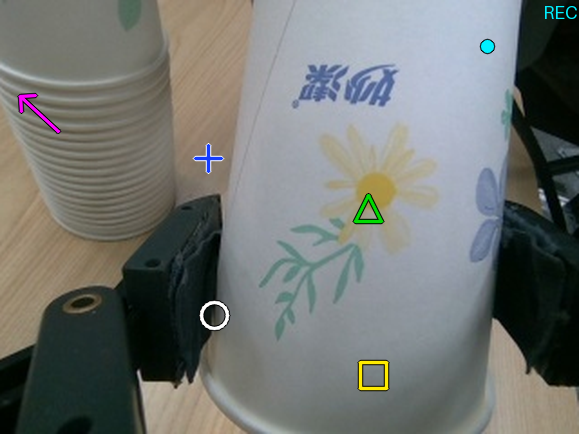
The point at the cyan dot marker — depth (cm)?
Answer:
~6.9 cm
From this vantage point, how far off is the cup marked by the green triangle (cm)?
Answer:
~7.0 cm
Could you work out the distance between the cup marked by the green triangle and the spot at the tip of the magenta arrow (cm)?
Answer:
~15.3 cm
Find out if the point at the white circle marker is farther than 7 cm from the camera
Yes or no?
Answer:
Yes
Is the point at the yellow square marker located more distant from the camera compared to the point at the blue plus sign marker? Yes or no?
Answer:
No
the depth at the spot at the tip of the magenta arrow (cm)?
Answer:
~15.6 cm
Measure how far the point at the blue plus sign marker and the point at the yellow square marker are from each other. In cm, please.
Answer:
~23.3 cm
